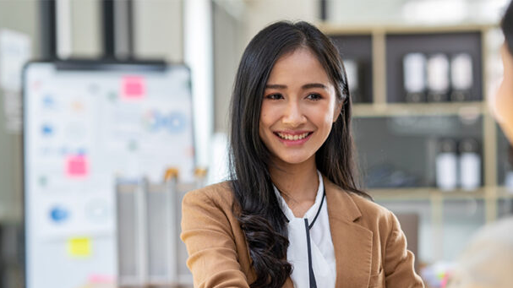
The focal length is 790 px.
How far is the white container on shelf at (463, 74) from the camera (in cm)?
578.9
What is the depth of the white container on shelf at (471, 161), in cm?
573.8
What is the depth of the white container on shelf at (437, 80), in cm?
578.5
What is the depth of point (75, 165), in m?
3.963
